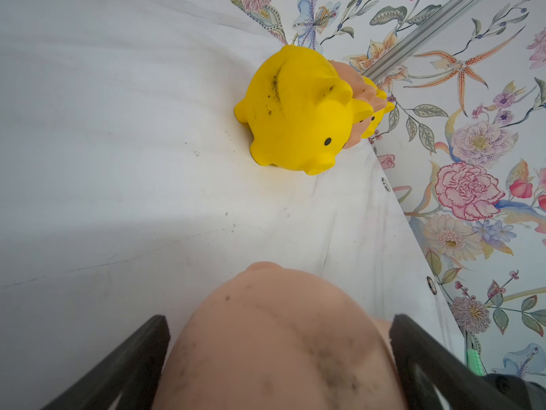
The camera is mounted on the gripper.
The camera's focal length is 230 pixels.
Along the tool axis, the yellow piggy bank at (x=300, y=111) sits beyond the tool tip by 0.14 metres.
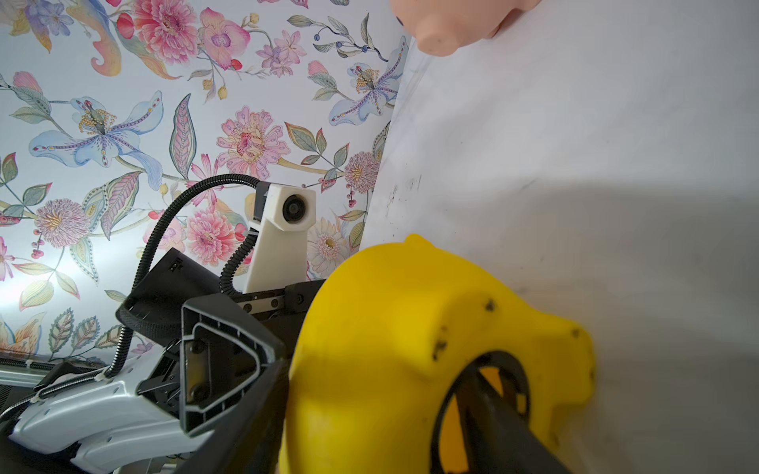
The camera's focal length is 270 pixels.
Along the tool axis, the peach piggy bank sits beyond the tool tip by 0.14 metres.
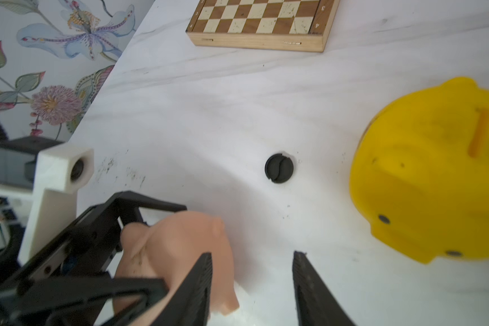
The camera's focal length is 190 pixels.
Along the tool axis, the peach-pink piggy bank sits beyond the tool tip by 0.05 metres.
